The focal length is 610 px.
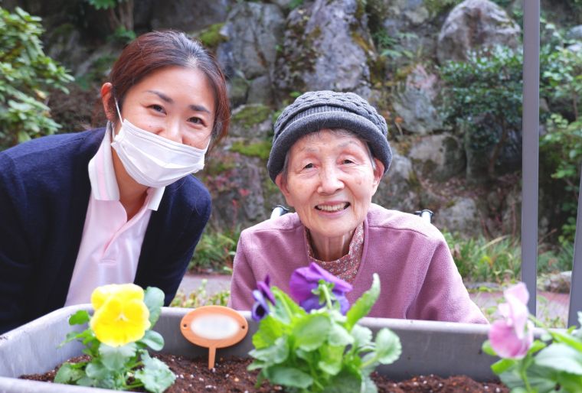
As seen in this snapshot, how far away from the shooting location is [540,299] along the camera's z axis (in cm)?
412

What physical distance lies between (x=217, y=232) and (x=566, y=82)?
4621 millimetres

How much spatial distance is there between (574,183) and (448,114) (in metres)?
1.76

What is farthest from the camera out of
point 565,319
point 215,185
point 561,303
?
point 215,185

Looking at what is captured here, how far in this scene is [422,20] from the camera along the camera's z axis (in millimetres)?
9398

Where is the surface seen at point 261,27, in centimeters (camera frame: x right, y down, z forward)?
(-44, -251, 897)

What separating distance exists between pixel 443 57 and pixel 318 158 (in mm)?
7575

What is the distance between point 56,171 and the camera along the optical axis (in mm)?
1955

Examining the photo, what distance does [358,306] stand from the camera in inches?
31.7

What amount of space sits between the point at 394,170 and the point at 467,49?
238 centimetres

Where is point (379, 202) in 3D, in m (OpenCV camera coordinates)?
(1.05, 0.07, 7.18)

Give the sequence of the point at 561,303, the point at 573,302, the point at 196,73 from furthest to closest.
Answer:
the point at 561,303, the point at 196,73, the point at 573,302

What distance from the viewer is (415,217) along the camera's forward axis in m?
1.80

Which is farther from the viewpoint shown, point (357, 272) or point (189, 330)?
point (357, 272)

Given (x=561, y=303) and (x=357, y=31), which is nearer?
(x=561, y=303)

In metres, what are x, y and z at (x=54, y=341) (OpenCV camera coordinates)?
(-0.40, 0.25, 1.04)

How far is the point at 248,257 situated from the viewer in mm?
1779

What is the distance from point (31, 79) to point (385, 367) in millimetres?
3459

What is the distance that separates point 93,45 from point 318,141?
10.0 m

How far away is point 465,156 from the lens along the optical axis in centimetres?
808

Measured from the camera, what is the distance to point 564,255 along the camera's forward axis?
677 centimetres

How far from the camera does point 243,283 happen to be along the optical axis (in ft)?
5.71

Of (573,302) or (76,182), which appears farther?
(76,182)
